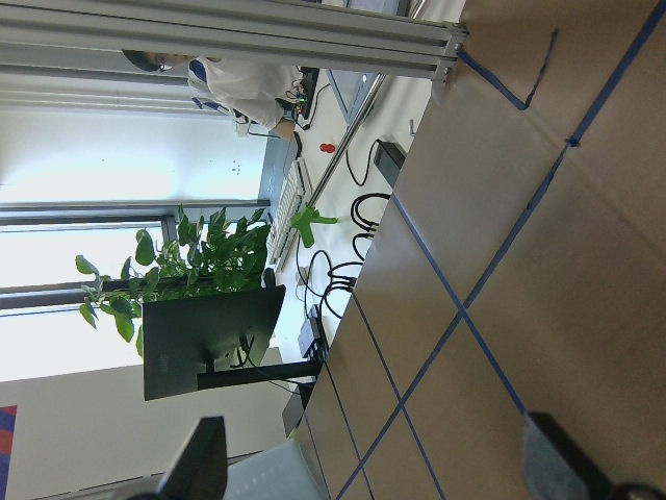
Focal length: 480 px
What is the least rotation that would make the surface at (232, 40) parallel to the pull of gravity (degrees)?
approx. 0°
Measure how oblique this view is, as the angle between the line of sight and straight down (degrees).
approx. 68°
